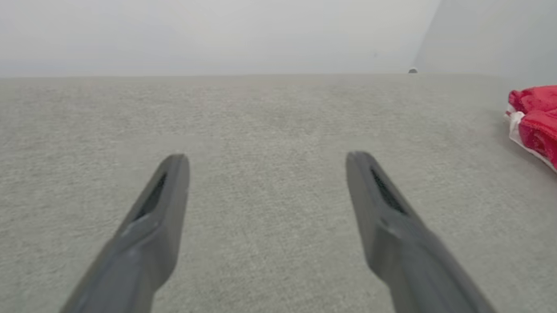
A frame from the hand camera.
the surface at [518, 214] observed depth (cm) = 29.5
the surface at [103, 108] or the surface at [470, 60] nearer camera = surface at [103, 108]
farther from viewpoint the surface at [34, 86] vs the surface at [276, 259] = surface at [34, 86]
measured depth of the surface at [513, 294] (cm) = 23.5
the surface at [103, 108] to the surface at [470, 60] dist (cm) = 84.4
